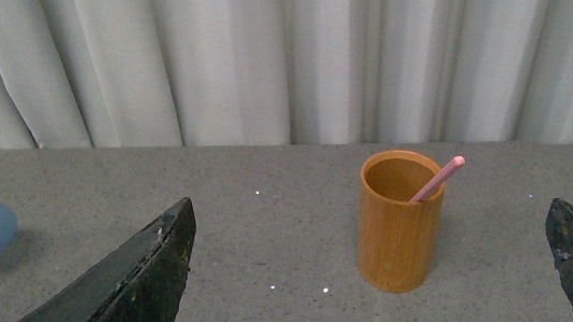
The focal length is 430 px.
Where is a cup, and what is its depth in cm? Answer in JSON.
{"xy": [398, 228], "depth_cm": 39.8}
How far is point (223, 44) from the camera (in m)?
0.58
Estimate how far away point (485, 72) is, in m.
0.65
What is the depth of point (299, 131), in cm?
70.7
